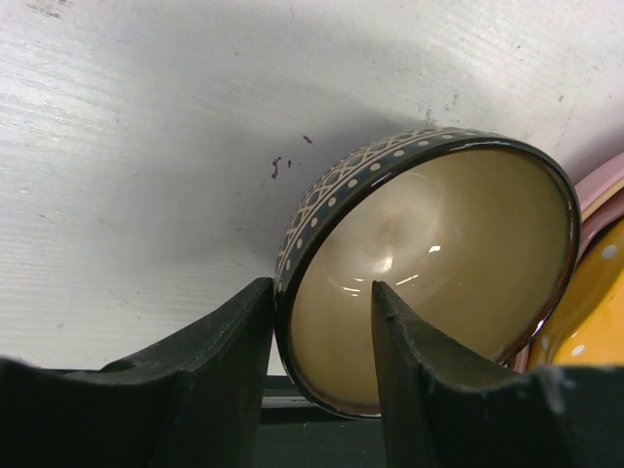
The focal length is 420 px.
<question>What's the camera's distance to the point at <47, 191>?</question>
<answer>Maybe 5.8 inches.</answer>
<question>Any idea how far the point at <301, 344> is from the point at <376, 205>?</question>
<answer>The distance is about 2.4 inches.</answer>
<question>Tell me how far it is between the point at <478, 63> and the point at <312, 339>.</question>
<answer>~5.0 inches</answer>
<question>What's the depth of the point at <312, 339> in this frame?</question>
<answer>The point at <312, 339> sits about 6.1 inches away.</answer>
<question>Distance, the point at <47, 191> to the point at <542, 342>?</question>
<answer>The distance is about 8.2 inches.</answer>
